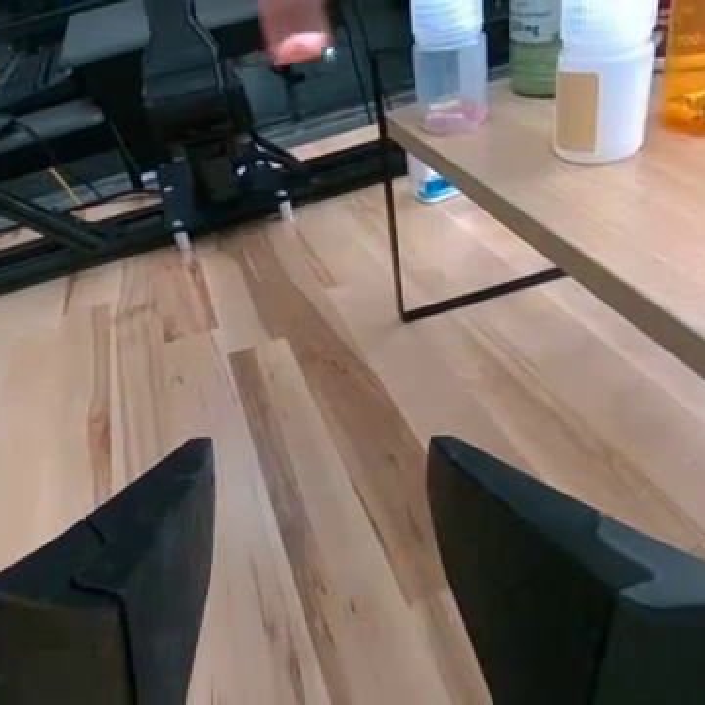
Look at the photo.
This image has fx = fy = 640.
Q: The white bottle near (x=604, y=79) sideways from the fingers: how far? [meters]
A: Around 0.11 meters right.
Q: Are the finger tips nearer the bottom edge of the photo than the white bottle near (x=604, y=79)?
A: Yes.
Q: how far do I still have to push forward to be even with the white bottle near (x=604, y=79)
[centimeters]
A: 16 centimeters in the pointing direction.
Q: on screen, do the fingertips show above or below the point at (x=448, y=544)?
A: The fingertips appear above the point at (x=448, y=544) in the photo.
